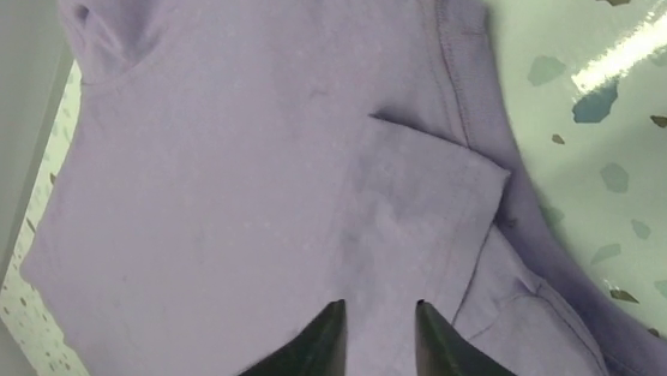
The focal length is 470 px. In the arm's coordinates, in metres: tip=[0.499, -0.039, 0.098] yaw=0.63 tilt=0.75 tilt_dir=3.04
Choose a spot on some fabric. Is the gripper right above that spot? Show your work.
Fabric: pixel (293, 141)
Where the gripper would land: (485, 233)
Gap right in the picture: about -0.112 m
Gap up in the picture: about 0.030 m
Picture right, in the arm's axes = (cos(yaw), sin(yaw)) = (cos(0.63), sin(0.63)) = (0.808, 0.589)
Picture up, in the arm's axes = (-sin(yaw), cos(yaw)) = (-0.589, 0.808)
Move = gap right * picture right + gap up * picture up = -0.112 * (0.808, 0.589) + 0.030 * (-0.589, 0.808) = (-0.108, -0.042) m
Target = tip + move = (0.499, -0.039) + (-0.108, -0.042) = (0.391, -0.081) m
Length of the move = sqrt((-0.108)^2 + (-0.042)^2) = 0.116 m
Lined up (within 0.02 m)? 0.116 >= 0.02, so no
